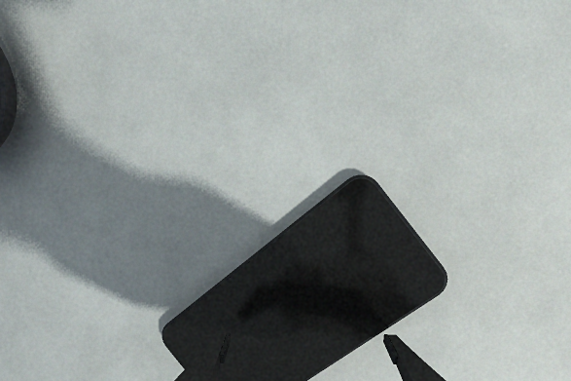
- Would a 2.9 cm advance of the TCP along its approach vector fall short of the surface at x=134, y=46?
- yes
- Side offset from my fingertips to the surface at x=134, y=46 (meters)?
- 0.095 m left
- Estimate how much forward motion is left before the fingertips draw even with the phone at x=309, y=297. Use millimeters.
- around 9 mm
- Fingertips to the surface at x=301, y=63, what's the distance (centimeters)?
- around 14.3 cm
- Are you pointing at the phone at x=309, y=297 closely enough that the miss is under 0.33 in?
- no
